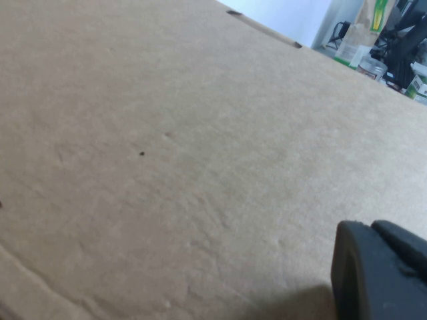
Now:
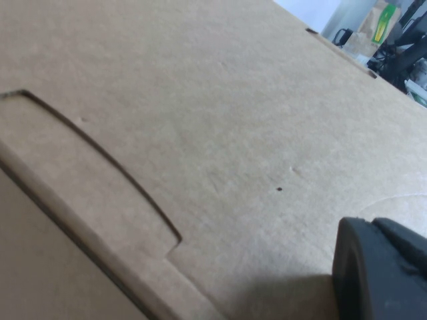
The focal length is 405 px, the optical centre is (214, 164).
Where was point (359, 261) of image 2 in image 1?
on the gripper
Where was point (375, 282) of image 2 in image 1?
on the gripper
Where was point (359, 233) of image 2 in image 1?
on the gripper
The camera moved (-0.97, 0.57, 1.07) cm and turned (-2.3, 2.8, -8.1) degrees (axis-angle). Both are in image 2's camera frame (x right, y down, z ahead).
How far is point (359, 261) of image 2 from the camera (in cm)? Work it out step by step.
Same point in image 1: it moves with the camera, so can't triangulate
Depth by eye ~ 9.0 cm
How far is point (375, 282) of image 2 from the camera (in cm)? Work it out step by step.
Same point in image 1: it moves with the camera, so can't triangulate
Depth by eye ~ 8.3 cm
